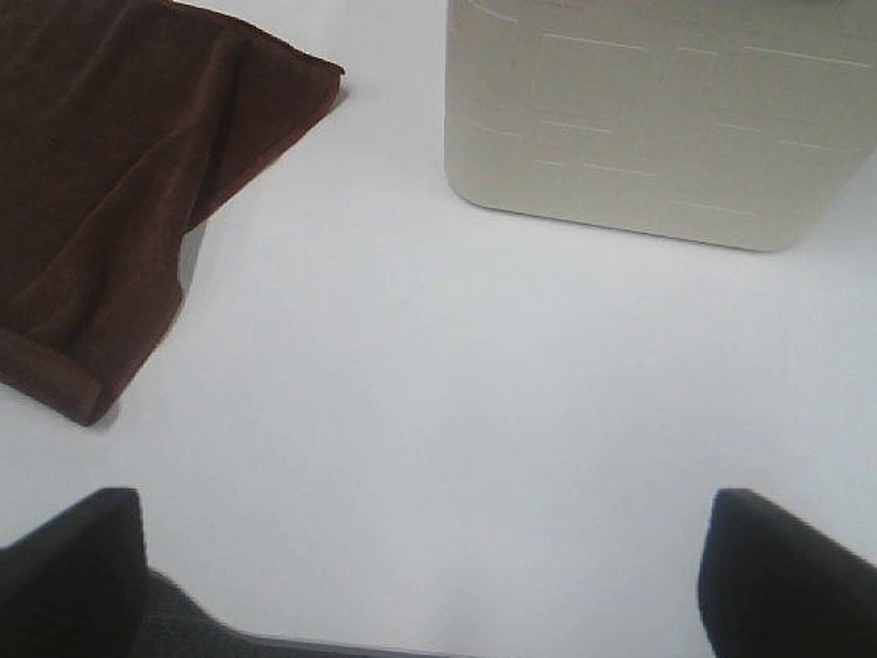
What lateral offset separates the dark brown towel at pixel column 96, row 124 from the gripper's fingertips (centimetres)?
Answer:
Left by 18.9cm.
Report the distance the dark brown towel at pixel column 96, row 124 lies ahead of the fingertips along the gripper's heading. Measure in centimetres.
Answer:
38.7cm.
